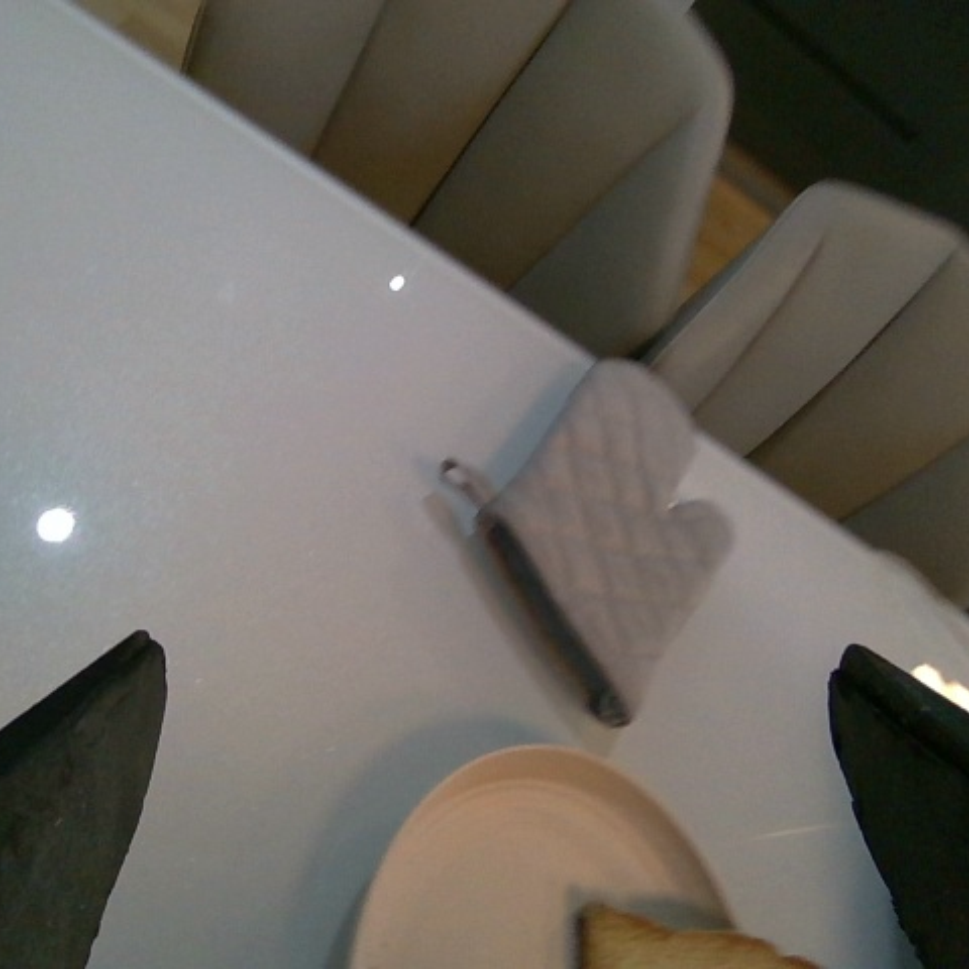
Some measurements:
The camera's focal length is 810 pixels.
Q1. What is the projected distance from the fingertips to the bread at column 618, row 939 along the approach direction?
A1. About 13.6 centimetres, forward only.

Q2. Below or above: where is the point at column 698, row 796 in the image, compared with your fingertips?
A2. The point at column 698, row 796 appears below the fingertips in the image.

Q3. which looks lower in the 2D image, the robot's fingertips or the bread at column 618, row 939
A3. The bread at column 618, row 939 is lower in the 2D image.

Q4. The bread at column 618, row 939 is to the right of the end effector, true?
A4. yes

